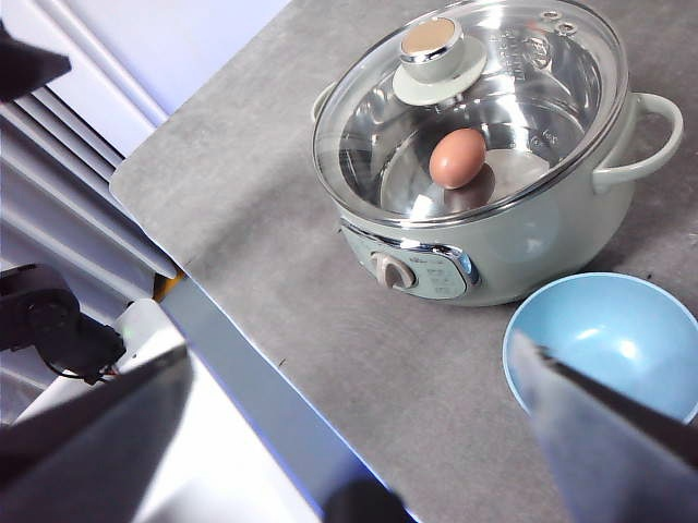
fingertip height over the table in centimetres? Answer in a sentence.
The tips are 27.2 cm up.
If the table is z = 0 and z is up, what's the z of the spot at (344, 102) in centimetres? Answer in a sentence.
Its height is 12.7 cm.
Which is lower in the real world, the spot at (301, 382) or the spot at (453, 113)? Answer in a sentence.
The spot at (301, 382) is lower.
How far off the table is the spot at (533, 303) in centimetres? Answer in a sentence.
Its height is 4.5 cm.
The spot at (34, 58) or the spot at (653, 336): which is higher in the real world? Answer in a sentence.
The spot at (34, 58) is higher.
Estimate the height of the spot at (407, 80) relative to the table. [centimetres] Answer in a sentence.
Its height is 16.5 cm.
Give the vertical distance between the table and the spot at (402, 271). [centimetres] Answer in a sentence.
Its height is 8.9 cm.
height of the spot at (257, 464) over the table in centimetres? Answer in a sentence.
Its height is 0.0 cm.
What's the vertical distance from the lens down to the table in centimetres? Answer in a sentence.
The camera is at 38.7 cm.
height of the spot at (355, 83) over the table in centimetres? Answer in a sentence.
Its height is 13.2 cm.
